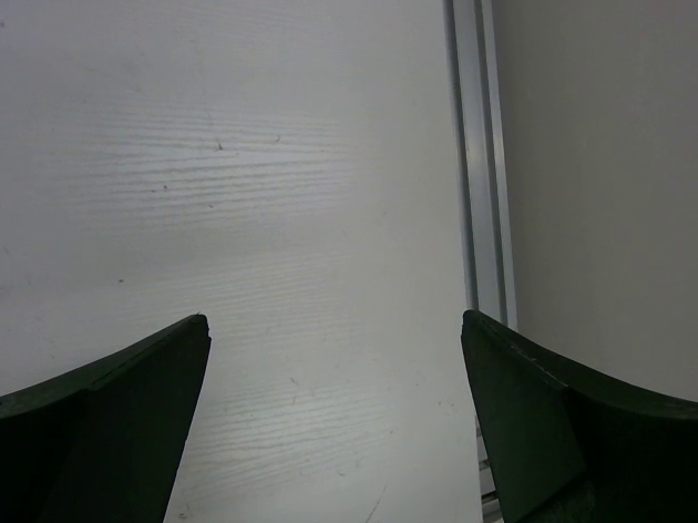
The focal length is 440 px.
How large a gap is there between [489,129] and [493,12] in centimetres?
10.6

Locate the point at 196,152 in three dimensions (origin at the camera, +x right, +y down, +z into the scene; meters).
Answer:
(-0.093, -0.067, 0.267)

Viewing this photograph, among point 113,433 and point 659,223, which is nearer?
point 113,433

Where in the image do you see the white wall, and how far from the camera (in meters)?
(603, 162), 0.323 meters

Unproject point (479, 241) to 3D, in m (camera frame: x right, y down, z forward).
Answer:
(0.108, -0.017, 0.365)

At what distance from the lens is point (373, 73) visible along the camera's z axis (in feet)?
1.031

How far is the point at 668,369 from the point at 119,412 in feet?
1.105

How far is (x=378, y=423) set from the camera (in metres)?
0.314

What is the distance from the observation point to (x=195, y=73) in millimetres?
267

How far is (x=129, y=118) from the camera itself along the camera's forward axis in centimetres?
25.3

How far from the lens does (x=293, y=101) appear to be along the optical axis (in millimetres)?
291

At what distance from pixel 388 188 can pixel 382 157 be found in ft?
0.074

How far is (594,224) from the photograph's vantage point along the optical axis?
334 mm

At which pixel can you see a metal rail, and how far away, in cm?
(481,162), 36.6 cm

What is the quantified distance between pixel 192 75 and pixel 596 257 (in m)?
0.315

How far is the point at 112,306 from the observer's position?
0.249 meters

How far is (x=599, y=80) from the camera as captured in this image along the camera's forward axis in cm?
32.0

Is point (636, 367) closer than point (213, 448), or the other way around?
point (213, 448)

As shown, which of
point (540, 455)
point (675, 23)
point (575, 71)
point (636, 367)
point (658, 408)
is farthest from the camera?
point (575, 71)
